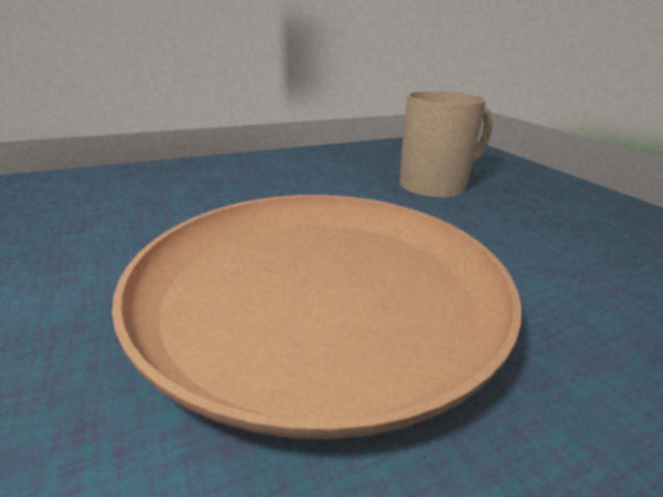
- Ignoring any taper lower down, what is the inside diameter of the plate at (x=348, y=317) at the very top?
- 0.222 metres
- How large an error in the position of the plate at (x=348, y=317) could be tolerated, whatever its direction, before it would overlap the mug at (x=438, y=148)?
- 0.098 metres
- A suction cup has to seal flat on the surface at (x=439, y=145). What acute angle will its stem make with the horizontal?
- 1 deg
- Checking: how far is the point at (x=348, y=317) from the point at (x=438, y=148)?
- 0.232 metres
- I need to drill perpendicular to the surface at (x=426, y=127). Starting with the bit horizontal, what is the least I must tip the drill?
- 1 deg
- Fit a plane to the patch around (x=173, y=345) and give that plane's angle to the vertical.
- 90 deg
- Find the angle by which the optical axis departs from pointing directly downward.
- 61 deg
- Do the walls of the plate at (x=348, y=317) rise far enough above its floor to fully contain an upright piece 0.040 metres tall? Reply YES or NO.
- NO
